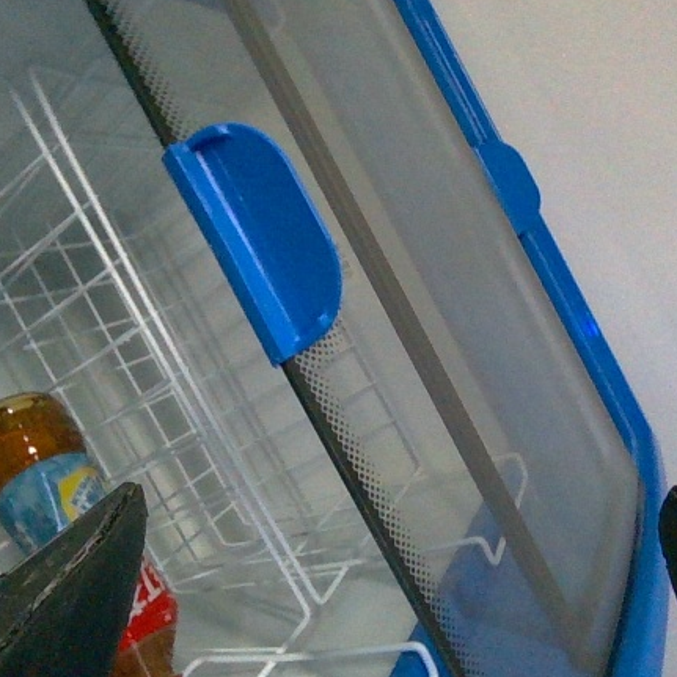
Prompt: With the gripper opened to 0.8 inches, will the blue handle fit between the fingers? Yes or no?
Response: no

Prompt: How long does the blue handle measure from end to end?
Response: roughly 3.0 inches

Prompt: For the blue handle and the drink, which is farther from the camera?
Response: the drink

